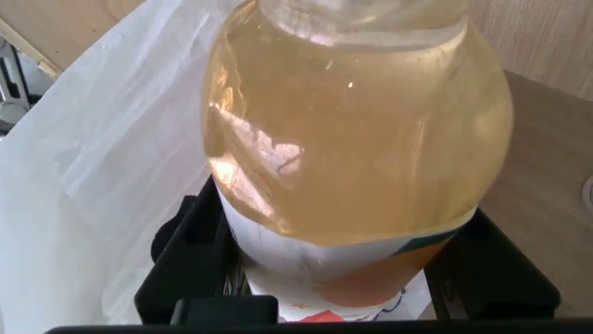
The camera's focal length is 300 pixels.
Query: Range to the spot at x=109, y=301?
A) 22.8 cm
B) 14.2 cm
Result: A
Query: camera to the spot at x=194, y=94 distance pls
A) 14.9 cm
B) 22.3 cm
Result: B
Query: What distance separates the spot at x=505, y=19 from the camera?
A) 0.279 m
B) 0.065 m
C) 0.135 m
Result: A
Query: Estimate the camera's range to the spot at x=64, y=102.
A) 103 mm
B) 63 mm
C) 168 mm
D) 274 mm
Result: C
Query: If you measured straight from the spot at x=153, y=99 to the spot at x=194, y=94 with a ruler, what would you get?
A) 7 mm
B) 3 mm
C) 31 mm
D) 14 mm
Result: C
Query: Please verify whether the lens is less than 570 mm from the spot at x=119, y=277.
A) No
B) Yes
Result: B
